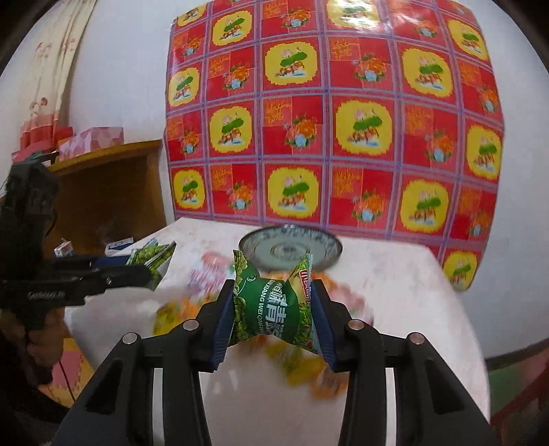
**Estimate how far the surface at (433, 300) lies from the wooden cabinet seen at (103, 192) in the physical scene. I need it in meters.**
About 0.962 m.

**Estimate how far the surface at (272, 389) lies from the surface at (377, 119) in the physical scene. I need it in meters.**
About 0.443 m.

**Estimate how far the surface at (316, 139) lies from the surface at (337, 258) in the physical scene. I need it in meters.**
About 0.241 m.

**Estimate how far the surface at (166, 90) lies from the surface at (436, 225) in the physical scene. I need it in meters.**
About 0.772 m.

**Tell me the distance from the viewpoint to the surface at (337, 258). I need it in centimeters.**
30.7 cm from the camera.

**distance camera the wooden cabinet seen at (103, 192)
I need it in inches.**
Maybe 23.2 in.

